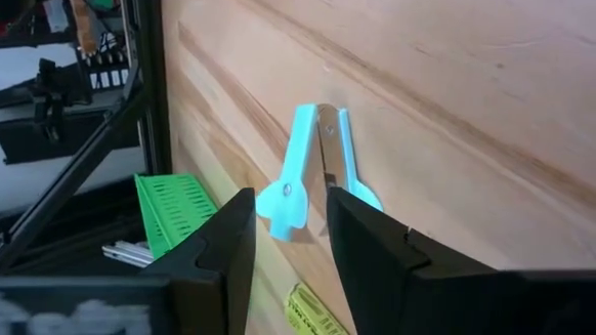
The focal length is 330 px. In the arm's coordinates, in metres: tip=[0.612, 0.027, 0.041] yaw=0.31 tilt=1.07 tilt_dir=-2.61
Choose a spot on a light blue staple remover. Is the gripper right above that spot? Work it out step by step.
Light blue staple remover: at (283, 200)
Where the gripper would land: (384, 171)
Gap right in the picture ~ -0.011 m
Gap up in the picture ~ -0.007 m
Picture right, in the arm's axes = (cos(yaw), sin(yaw)) = (cos(0.31), sin(0.31)) = (0.952, 0.305)
Picture up, in the arm's axes = (-sin(yaw), cos(yaw)) = (-0.305, 0.952)
Move = gap right * picture right + gap up * picture up = -0.011 * (0.952, 0.305) + (-0.007) * (-0.305, 0.952) = (-0.008, -0.010) m
New position = tip + move = (0.612, 0.027) + (-0.008, -0.010) = (0.604, 0.017) m
Length of the move = sqrt((-0.008)**2 + (-0.010)**2) = 0.013 m
Lined up (within 0.02 m)? 0.013 < 0.02, so yes
